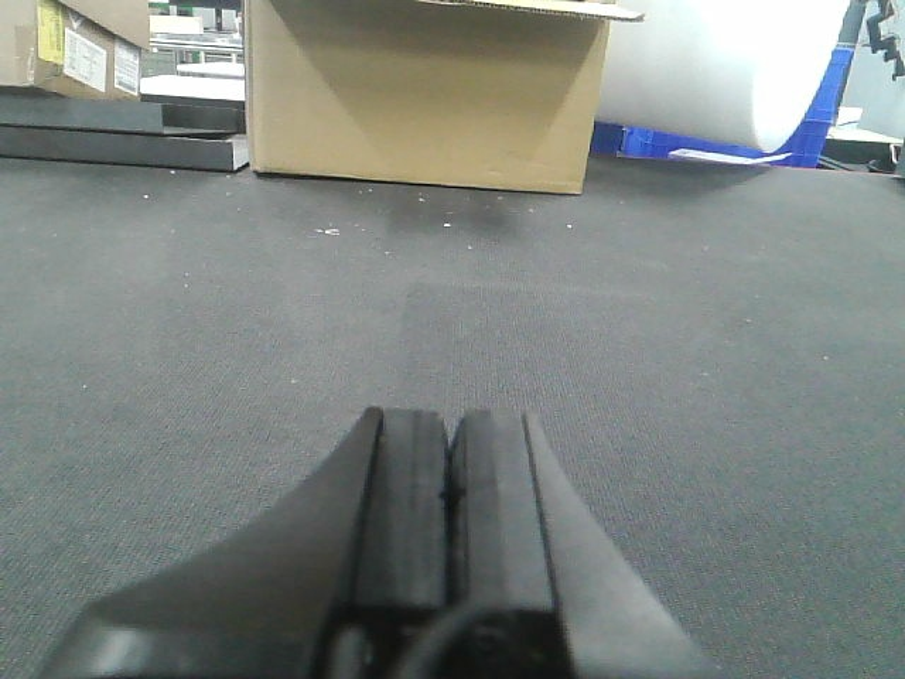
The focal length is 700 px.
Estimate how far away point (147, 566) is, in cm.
26.6
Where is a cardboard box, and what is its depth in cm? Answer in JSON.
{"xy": [390, 91], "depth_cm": 86.1}
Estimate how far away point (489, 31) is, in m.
0.848
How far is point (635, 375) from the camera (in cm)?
46.3
